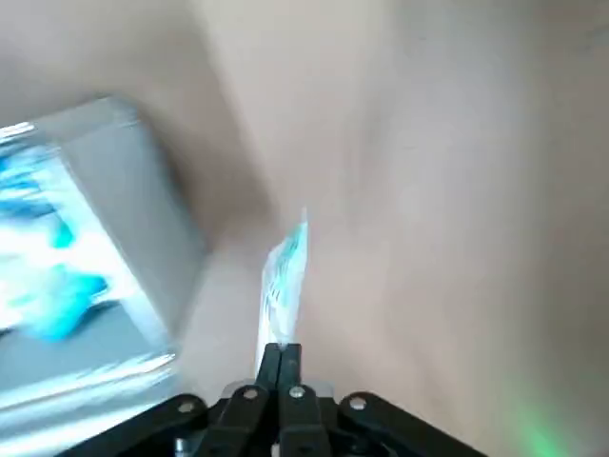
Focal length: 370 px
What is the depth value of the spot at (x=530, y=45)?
approx. 26.7 cm
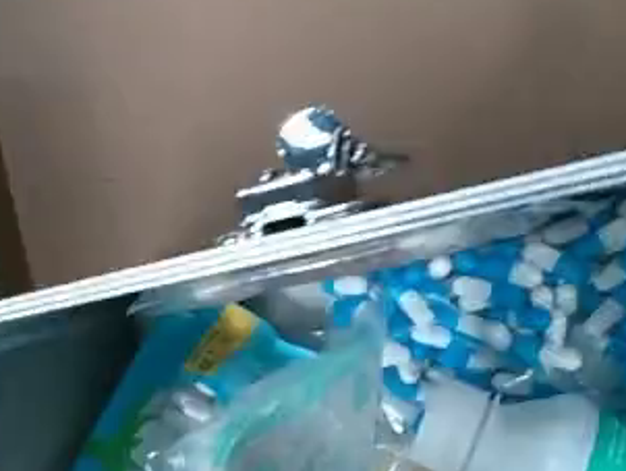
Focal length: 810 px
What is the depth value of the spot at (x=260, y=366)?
approx. 27.5 cm
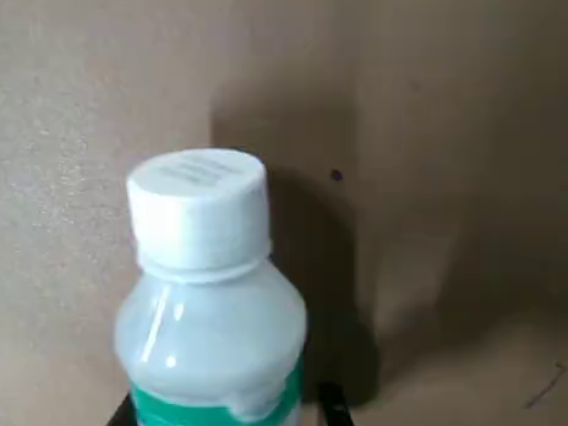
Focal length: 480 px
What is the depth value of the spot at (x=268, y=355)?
approx. 10.0 cm
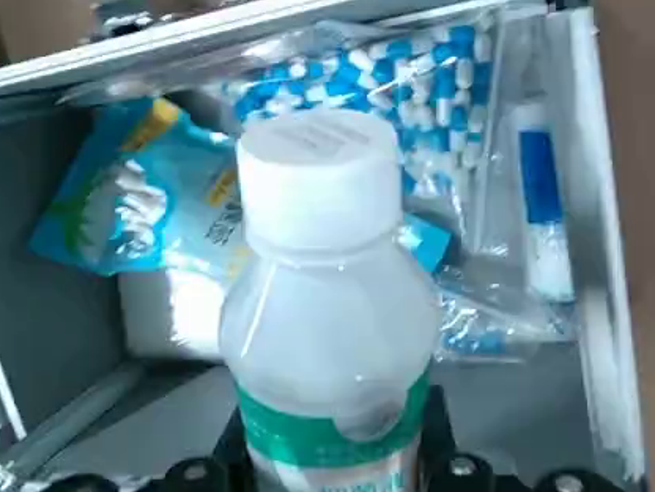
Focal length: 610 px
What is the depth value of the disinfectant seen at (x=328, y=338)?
approx. 11.0 cm
